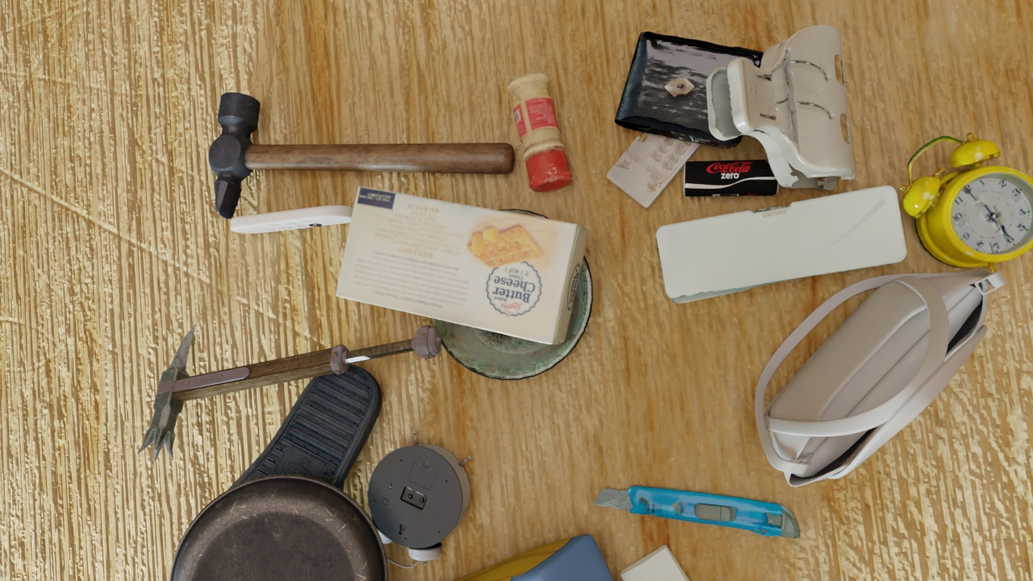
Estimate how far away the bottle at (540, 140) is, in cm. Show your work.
Edge pixels: (524, 75), (552, 191)
Actual size across the line of sight ~ 11.2 cm
Apparent size = sqrt((552 - 524)**2 + (191 - 75)**2) = 119 px
Focal length ~ 740 px
Distance = focal length * actual size / apparent size = 740 * 11.2 / 119 = 69.6 cm
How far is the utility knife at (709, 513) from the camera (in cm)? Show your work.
Edge pixels: (600, 491), (798, 524)
Actual size across the line of sight ~ 17.8 cm
Apparent size = sqrt((798 - 600)**2 + (524 - 491)**2) = 201 px
Distance = focal length * actual size / apparent size = 740 * 17.8 / 201 = 65.5 cm
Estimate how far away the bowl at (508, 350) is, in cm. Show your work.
Edge pixels: (443, 347), (593, 285)
Actual size across the line of sight ~ 15.3 cm
Apparent size = sqrt((593 - 443)**2 + (347 - 285)**2) = 162 px
Distance = focal length * actual size / apparent size = 740 * 15.3 / 162 = 69.9 cm
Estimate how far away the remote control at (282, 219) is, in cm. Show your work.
Edge pixels: (229, 227), (351, 212)
Actual size across the line of sight ~ 12.6 cm
Apparent size = sqrt((351 - 229)**2 + (227 - 212)**2) = 123 px
Distance = focal length * actual size / apparent size = 740 * 12.6 / 123 = 75.8 cm
